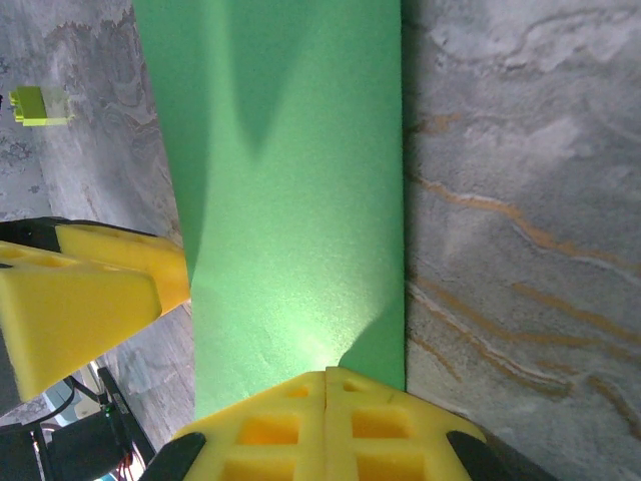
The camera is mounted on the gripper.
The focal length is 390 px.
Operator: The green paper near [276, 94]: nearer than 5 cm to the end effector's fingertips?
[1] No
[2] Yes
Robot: [1] No
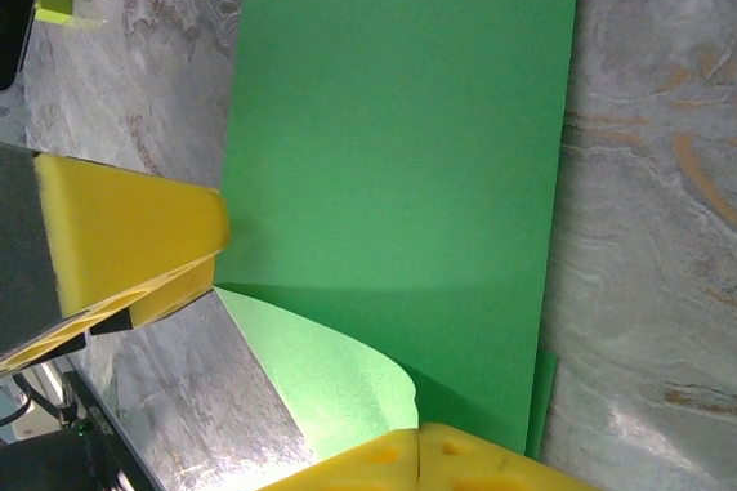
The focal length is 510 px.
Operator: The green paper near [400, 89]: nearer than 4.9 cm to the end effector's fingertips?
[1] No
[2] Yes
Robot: [1] No
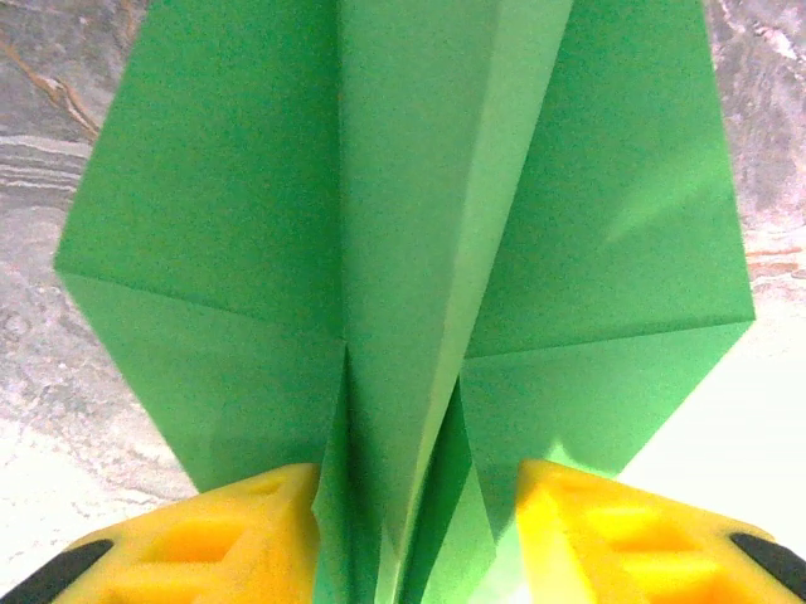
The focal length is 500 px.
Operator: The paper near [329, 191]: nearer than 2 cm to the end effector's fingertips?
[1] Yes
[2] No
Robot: [2] No
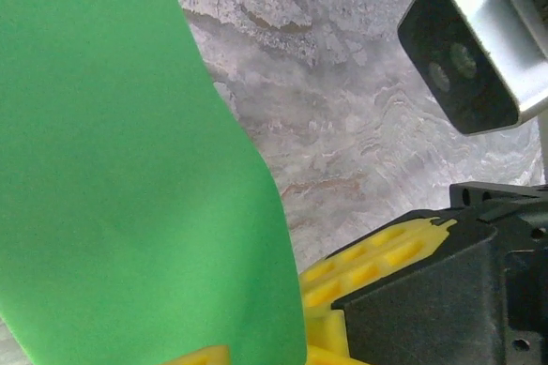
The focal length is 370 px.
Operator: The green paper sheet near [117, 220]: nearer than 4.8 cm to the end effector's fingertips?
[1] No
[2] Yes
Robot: [1] No
